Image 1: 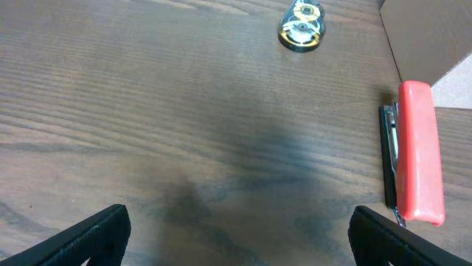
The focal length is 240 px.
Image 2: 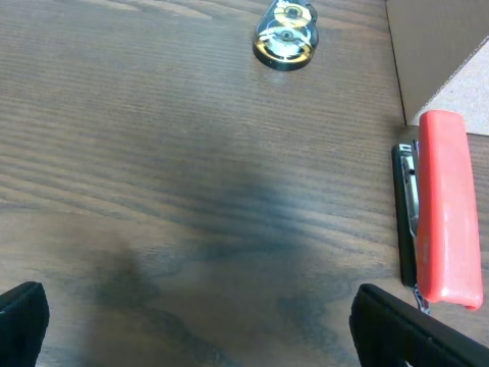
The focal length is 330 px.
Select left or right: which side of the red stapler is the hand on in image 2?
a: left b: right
a: left
